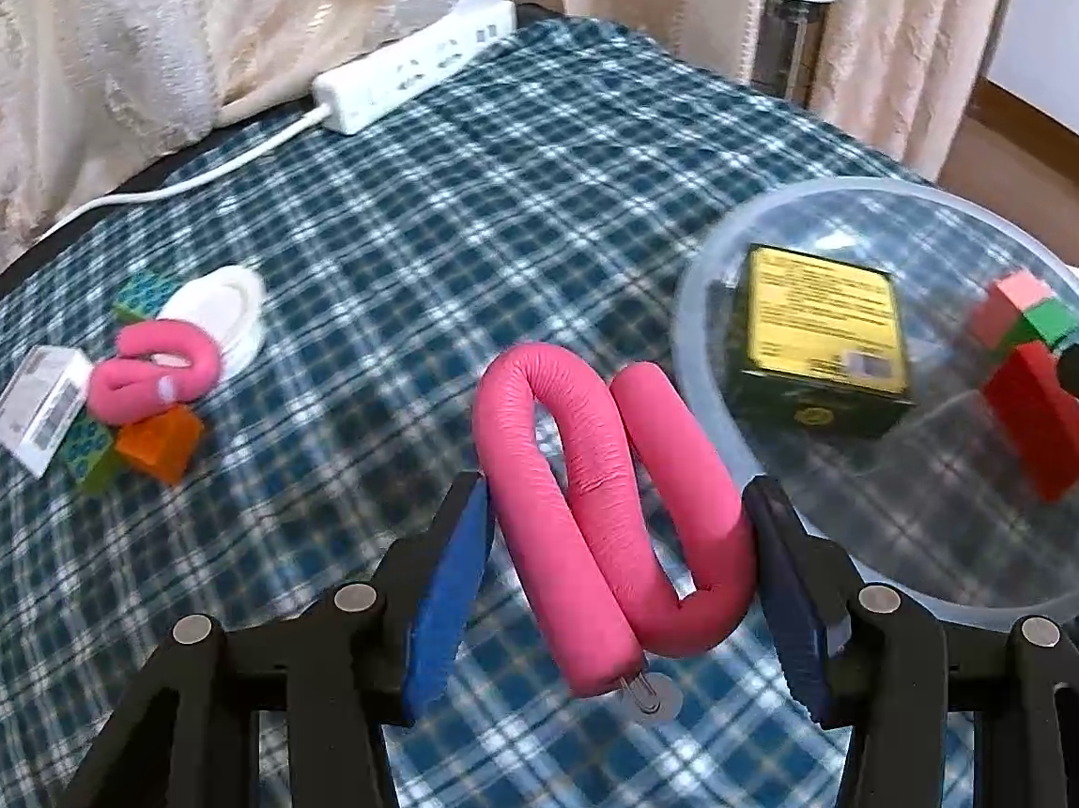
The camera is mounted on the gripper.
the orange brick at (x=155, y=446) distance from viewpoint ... 181 mm
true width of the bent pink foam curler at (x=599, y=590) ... 45 mm
